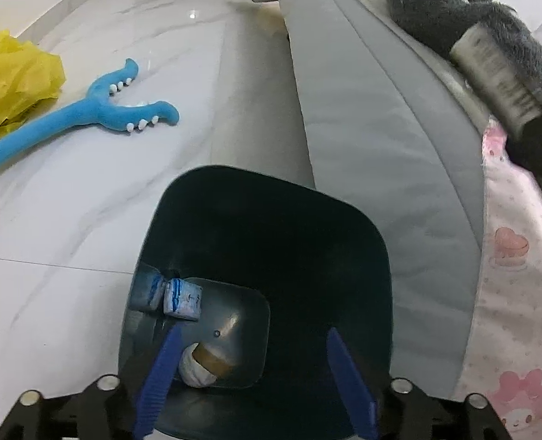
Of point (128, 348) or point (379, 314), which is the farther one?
point (379, 314)

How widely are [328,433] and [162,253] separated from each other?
0.720 feet

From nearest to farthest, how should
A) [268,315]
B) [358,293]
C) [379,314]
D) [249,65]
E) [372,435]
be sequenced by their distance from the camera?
[372,435], [379,314], [358,293], [268,315], [249,65]

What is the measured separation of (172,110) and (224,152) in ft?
0.518

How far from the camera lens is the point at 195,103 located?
661mm

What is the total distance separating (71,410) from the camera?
0.054m

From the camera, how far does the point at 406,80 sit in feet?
0.899

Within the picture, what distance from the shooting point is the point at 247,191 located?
26.9cm

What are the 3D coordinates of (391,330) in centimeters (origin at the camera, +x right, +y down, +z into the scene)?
(11.3, 9.8, 23.1)

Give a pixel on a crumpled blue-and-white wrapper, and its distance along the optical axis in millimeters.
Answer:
[182,300], 399 millimeters

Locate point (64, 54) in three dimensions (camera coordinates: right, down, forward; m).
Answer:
(-0.627, -0.556, 0.607)

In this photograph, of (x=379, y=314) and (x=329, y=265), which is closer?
(x=379, y=314)

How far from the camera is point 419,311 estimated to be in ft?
0.694

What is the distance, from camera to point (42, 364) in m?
0.303

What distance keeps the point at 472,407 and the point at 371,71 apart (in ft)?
1.238

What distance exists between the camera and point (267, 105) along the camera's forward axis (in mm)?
747

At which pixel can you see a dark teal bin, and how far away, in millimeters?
(347, 249), 305 millimeters

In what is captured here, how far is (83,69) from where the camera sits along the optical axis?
1.970ft

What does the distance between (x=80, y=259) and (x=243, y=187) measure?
348mm
